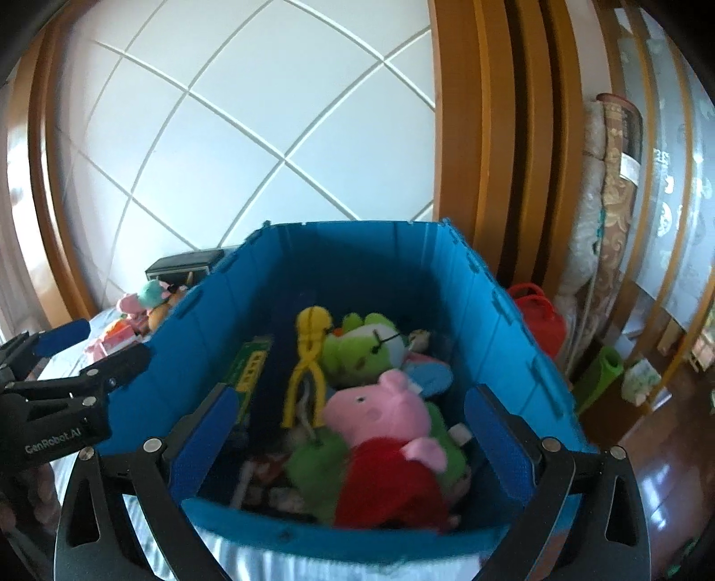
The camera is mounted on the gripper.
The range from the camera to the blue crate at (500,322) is 0.266 m.
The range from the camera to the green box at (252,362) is 0.370 m.
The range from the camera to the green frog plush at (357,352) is 0.361 m.
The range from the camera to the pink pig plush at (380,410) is 0.260 m.
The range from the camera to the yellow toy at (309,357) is 0.369 m.
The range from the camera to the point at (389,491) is 0.181 m.
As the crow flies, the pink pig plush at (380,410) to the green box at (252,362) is 0.205 m.
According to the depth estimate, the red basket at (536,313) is 0.668 m from the camera.
